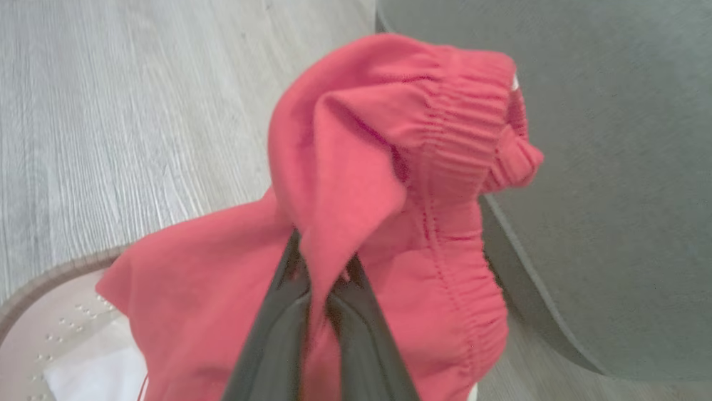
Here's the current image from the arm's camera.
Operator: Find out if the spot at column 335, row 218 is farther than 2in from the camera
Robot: Yes.
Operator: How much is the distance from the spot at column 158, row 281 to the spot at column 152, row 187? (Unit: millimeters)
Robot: Roughly 309mm in a straight line.
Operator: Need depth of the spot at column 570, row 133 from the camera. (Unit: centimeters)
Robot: Depth: 30.0cm.
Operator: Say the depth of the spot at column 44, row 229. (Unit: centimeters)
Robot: Close to 32.3cm.
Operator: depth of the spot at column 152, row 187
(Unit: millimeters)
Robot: Its depth is about 378mm.
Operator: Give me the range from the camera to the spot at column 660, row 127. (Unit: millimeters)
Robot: Maybe 255mm.
